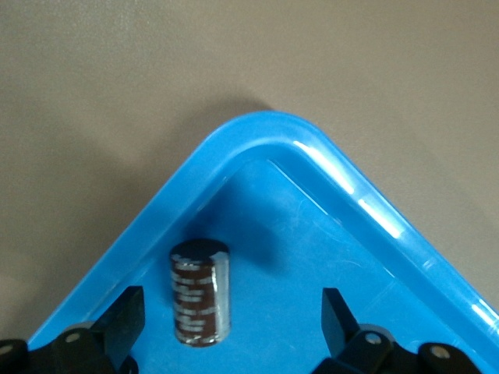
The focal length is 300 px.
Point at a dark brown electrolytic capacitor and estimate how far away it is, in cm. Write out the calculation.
Position in the image: (200, 292)
Opposite edges: (199, 240), (201, 347)
Span in pixels = sqrt((201 - 199)**2 + (347 - 240)**2) = 107 px
True span ~ 5.0 cm
Distance from the camera = focal length * true span / span in pixels = 300 * 5.0 / 107 = 14.0 cm
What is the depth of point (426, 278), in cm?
15.3
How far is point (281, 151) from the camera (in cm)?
13.4
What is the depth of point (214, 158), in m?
0.123
